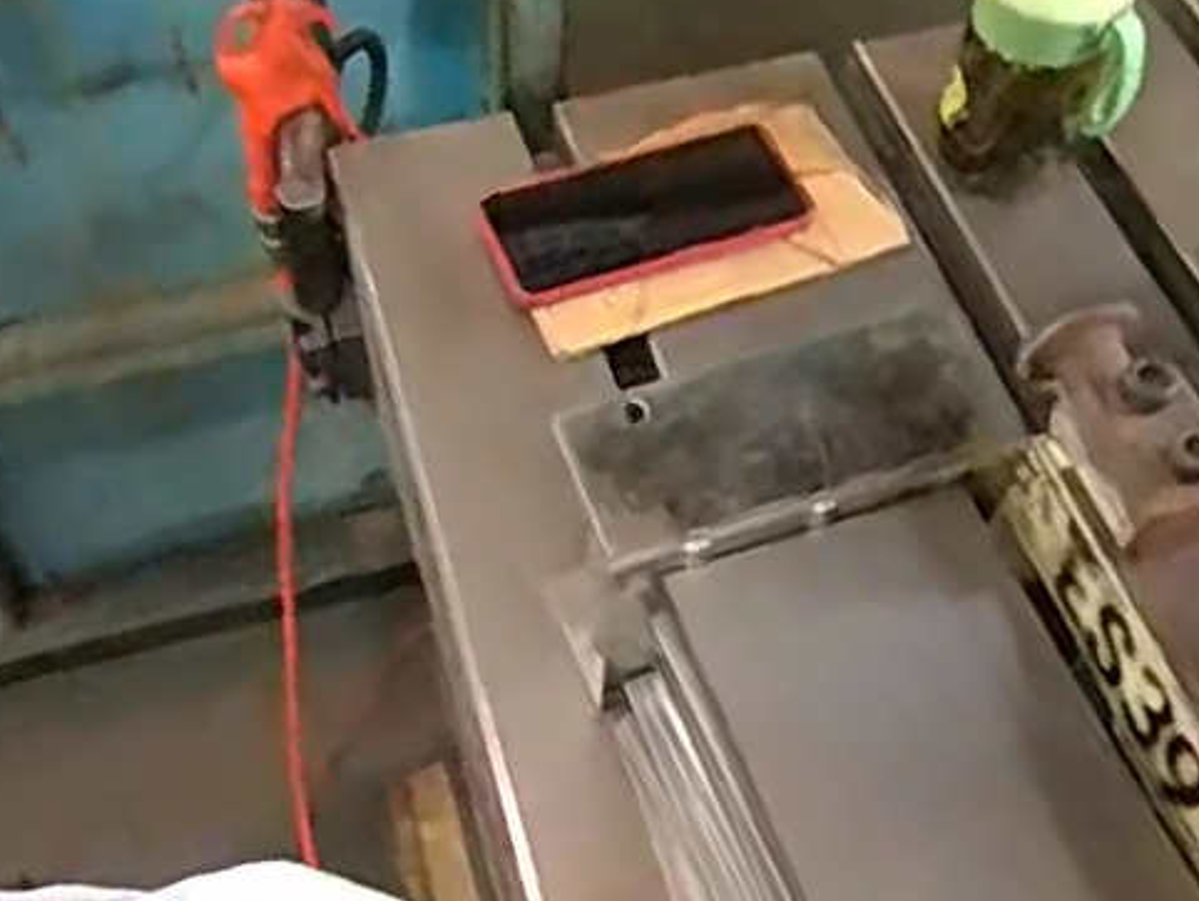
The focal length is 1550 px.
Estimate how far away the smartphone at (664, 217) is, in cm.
79.6
